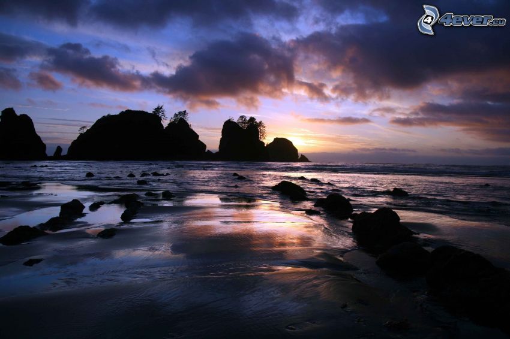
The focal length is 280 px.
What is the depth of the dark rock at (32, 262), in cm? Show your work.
Edges: (23, 265), (41, 257)
Physical size ≈ 28.1 cm
Size in the image = sqrt((41 - 23)^2 + (265 - 257)^2) = 20 px
Distance from the camera = focal length * physical size / size in the image = 280 * 28.1 / 20 = 393.4 cm
